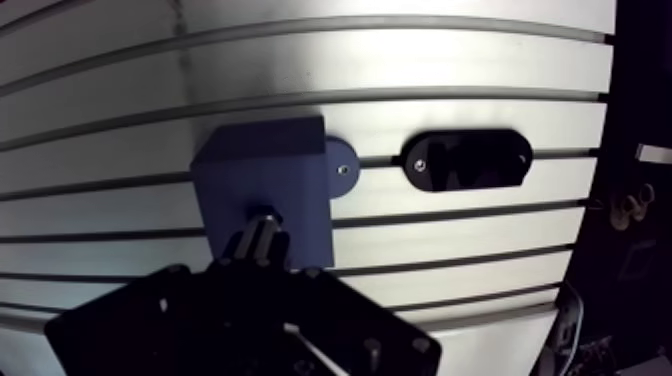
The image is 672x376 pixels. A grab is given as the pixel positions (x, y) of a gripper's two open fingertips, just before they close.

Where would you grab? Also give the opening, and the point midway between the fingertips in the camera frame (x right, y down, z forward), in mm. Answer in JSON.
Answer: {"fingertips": [[465, 109], [487, 198]], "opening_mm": 76, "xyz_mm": [107, -30, 265]}

